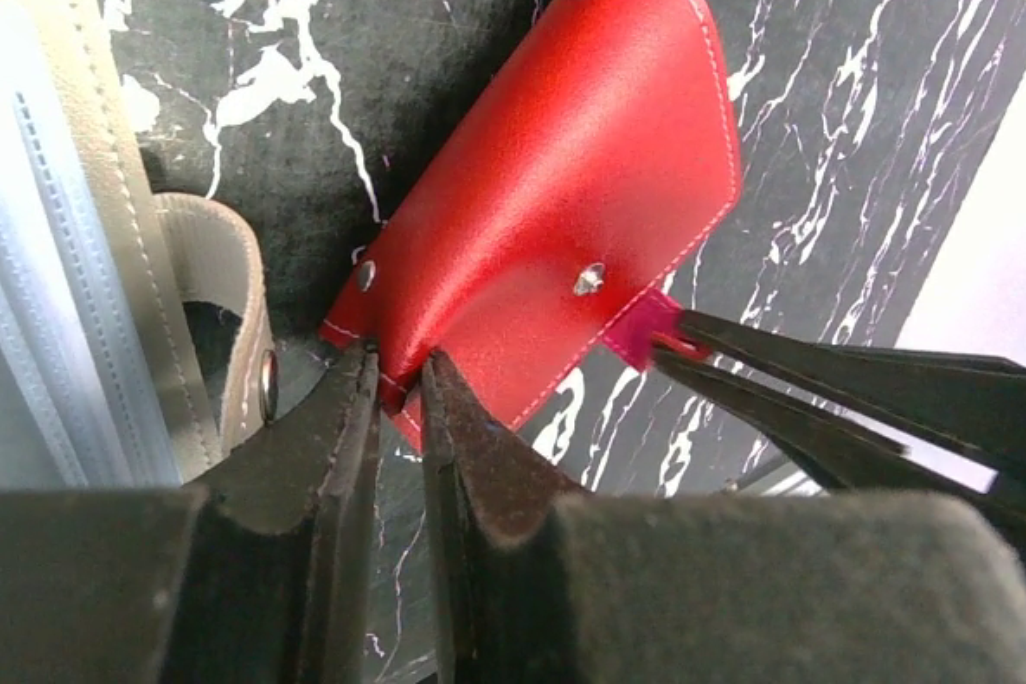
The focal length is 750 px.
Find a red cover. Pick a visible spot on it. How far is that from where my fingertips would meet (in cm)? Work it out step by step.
Where the fingertips would meet: pixel (396, 364), depth ≈ 14.9 cm
Red cover: pixel (582, 174), depth ≈ 14.8 cm
Ahead = object depth - fingertip depth = 14.8 - 14.9 = -0.1 cm
Right of the fingertips ≈ 3.7 cm
Down from the fingertips ≈ -3.8 cm
Distance = √(ahead² + right² + down²) = √((-0.1)² + 3.7² + (-3.8)²) = 5.3 cm
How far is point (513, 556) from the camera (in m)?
0.042
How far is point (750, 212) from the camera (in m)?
0.274
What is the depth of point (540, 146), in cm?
14.2
